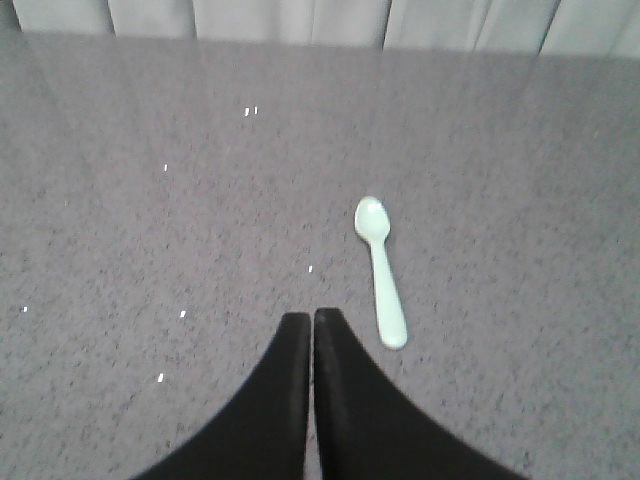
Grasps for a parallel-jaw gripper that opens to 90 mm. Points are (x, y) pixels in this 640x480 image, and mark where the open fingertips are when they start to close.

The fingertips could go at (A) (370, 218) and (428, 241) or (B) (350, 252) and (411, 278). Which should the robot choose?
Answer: B

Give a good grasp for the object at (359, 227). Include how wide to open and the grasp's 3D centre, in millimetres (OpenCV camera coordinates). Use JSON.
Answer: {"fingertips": [[359, 267], [400, 267]], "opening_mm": 37, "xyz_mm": [64, 45, 440]}

